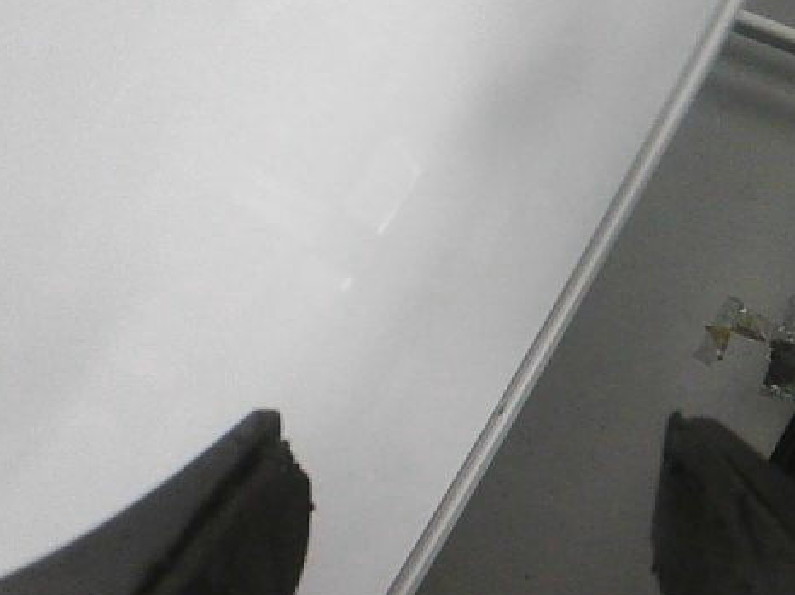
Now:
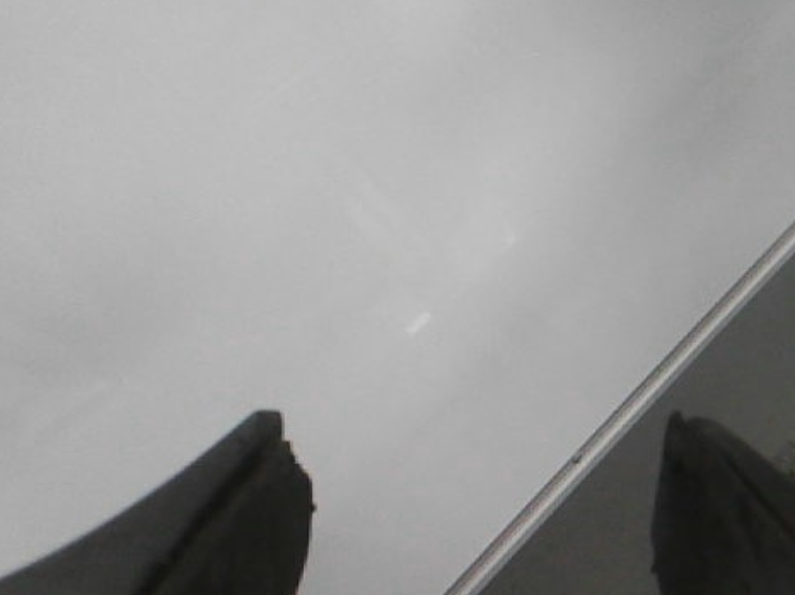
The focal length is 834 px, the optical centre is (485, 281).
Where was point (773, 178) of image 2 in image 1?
[622, 88]
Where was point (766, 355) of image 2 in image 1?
[690, 221]
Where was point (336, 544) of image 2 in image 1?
hidden
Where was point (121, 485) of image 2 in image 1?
hidden
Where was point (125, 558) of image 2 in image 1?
on the gripper
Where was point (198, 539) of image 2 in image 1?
on the gripper
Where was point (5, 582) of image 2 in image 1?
on the gripper
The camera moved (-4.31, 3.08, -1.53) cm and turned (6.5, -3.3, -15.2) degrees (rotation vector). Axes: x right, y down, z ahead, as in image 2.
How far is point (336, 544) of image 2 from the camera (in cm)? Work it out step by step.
Same point in image 1: hidden, so can't triangulate
Estimated depth: about 38.6 cm
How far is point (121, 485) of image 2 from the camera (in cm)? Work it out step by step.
Same point in image 1: hidden, so can't triangulate
Estimated depth: about 32.4 cm
